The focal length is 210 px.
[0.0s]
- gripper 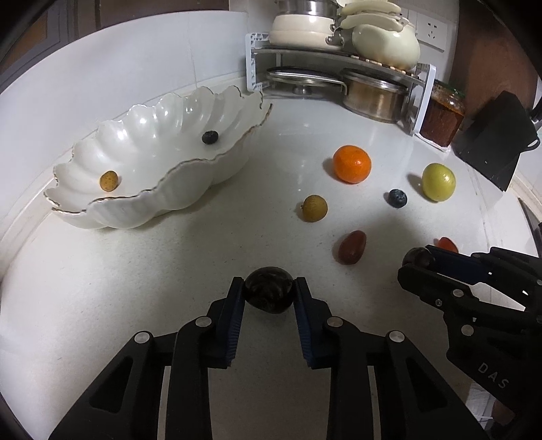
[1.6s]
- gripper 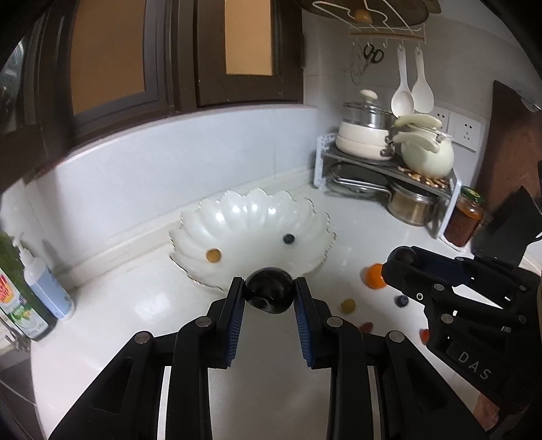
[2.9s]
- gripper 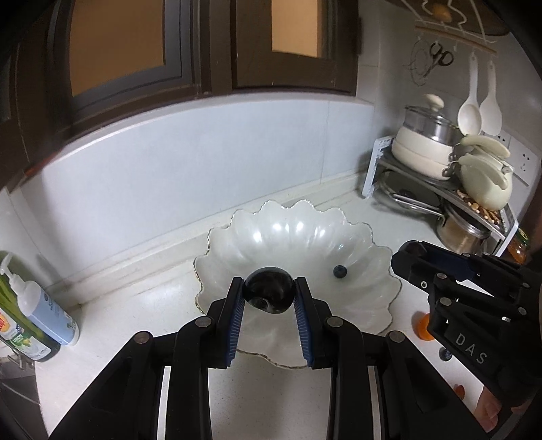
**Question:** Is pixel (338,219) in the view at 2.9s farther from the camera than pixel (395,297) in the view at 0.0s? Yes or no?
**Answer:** yes

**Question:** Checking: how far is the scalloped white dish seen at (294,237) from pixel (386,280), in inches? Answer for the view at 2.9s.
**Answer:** 7.0

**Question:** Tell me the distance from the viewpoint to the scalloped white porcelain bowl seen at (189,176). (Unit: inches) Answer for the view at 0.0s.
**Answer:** 5.0

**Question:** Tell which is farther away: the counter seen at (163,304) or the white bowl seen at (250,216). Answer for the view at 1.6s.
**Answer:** white bowl

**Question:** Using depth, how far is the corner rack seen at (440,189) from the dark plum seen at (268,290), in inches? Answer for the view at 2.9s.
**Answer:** 17.3

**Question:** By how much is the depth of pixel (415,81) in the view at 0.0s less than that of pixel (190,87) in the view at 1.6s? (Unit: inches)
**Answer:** 4.9

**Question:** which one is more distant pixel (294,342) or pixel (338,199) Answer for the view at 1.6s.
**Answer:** pixel (338,199)

